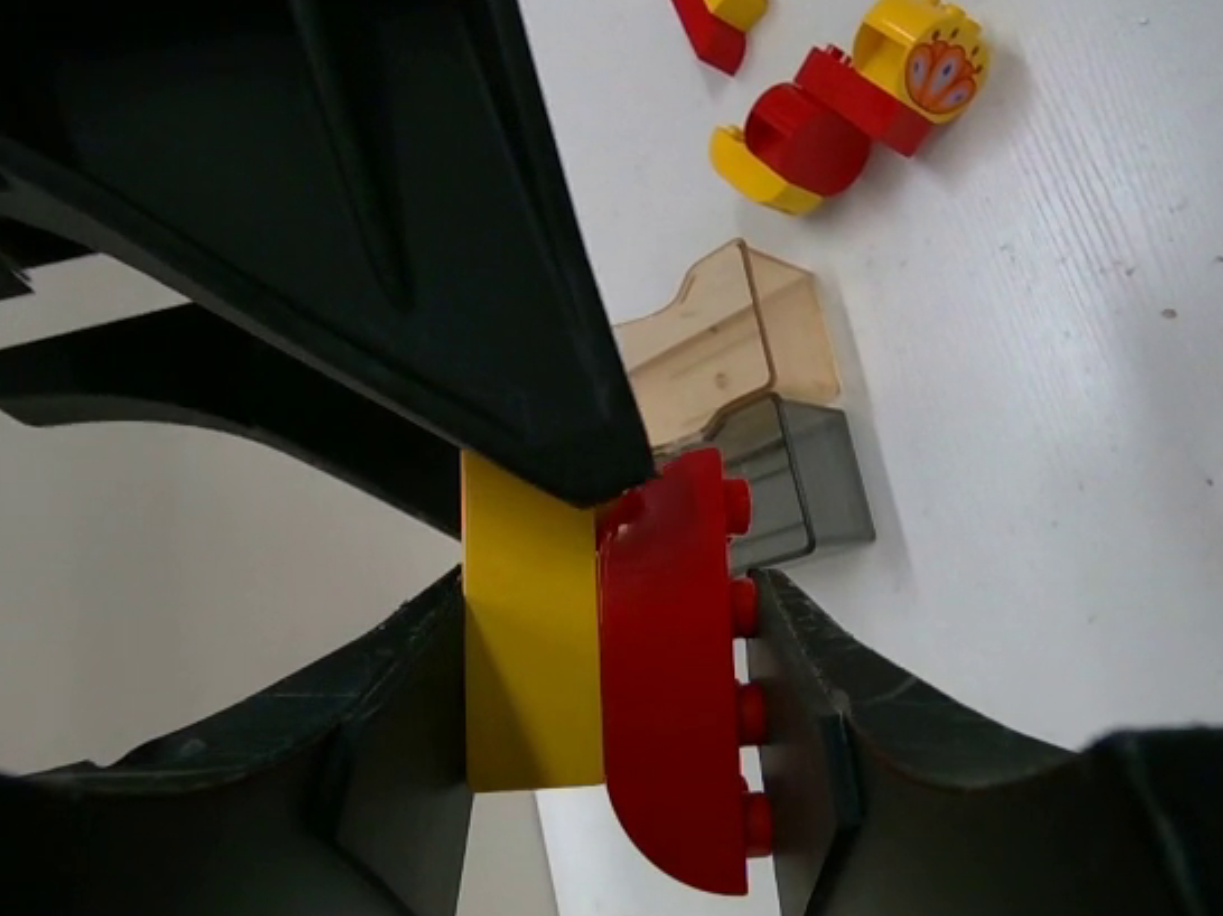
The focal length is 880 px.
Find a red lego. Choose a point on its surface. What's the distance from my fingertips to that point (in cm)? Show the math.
Where the fingertips would meet: pixel (617, 587), depth ≈ 14.9 cm
Red lego: pixel (677, 715), depth ≈ 12.1 cm
Forward = object depth − fingertip depth = 12.1 − 14.9 = -2.8 cm
Right of the fingertips ≈ 0.9 cm
Down from the fingertips ≈ 1.5 cm
Distance = √(forward² + right² + down²) = √((-2.8)² + 0.9² + 1.5²) = 3.3 cm
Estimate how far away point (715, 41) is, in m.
0.499
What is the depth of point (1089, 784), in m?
0.038
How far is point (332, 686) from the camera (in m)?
0.094
